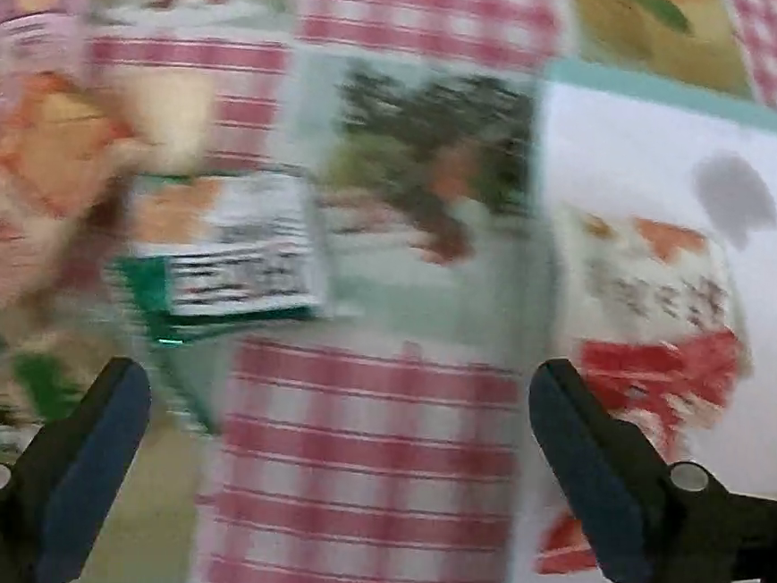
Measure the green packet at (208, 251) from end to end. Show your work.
Physical size ≈ 6.7 cm
Edge pixels: (114, 268), (321, 233)
Apparent size = √((321 - 114)² + (268 - 233)²) = 210 px
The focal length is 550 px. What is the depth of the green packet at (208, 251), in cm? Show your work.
Distance from the camera = focal length · physical size / apparent size = 550 · 6.7 / 210 = 17.5 cm
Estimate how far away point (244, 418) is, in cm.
17.6
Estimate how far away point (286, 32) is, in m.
0.228
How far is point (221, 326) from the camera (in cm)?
16.7
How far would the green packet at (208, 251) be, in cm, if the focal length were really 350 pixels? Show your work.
Distance from the camera = focal length · physical size / apparent size = 350 · 6.7 / 210 = 11.2 cm
